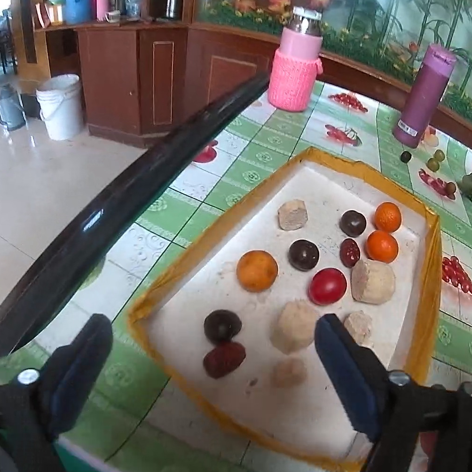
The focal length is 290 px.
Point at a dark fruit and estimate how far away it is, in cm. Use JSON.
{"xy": [223, 324], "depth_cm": 18.8}
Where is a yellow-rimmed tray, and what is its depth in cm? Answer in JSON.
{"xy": [301, 422], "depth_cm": 16.0}
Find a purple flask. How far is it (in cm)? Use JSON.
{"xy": [434, 82], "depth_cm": 35.1}
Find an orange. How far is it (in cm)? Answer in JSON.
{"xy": [382, 247], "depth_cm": 24.4}
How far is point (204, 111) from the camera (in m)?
0.424
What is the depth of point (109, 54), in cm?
119.5
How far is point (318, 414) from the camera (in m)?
0.164
